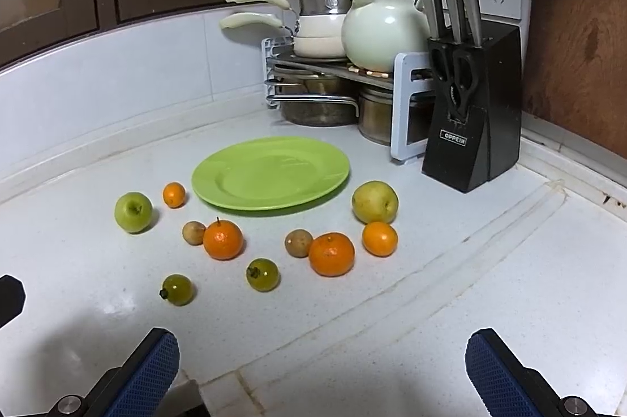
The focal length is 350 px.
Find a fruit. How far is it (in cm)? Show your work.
Position in the image: (331, 255)
Endpoints: (308, 254), (354, 254)
Size in the image = 354 - 308 = 46 px
Physical size ≈ 4.2 cm
Depth = focal length * physical size / size in the image = 350 * 4.2 / 46 = 32.0 cm
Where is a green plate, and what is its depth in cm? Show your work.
Position in the image: (275, 173)
Endpoints: (191, 183), (349, 164)
Size in the image = sqrt((349 - 191)^2 + (183 - 164)^2) = 159 px
Physical size ≈ 21.9 cm
Depth = focal length * physical size / size in the image = 350 * 21.9 / 159 = 48.2 cm
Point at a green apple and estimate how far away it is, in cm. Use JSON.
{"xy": [133, 213], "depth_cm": 37.3}
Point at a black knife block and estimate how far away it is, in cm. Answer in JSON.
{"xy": [473, 147], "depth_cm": 41.6}
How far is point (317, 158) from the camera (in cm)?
52.1
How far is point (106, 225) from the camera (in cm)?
41.1
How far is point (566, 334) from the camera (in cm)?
25.0
